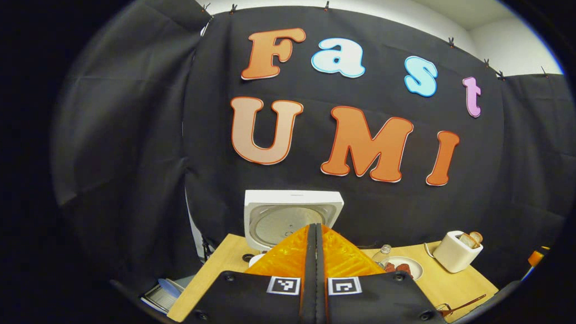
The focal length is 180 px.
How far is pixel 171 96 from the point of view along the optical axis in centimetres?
66.7

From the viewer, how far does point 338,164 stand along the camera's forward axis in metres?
0.69

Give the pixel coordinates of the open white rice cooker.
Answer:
(292, 216)

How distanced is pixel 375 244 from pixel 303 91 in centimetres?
88.6

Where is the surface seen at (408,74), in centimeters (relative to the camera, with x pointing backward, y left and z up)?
(-56.7, -52.2, 44.2)

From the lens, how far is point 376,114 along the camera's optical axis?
2.064ft

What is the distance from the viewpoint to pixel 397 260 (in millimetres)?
533

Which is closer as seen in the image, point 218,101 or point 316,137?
point 316,137

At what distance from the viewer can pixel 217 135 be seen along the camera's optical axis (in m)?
0.81

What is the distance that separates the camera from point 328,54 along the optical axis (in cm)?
62.6

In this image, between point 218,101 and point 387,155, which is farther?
point 218,101

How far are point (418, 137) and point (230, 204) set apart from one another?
38.82 inches

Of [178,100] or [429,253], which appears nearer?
[429,253]

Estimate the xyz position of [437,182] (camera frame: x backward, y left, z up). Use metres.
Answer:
(-0.622, -0.696, -0.123)

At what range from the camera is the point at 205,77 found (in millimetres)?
740

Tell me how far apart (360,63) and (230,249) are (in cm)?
107.0

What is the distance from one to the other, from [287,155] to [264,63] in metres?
0.48

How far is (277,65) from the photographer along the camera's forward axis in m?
0.68
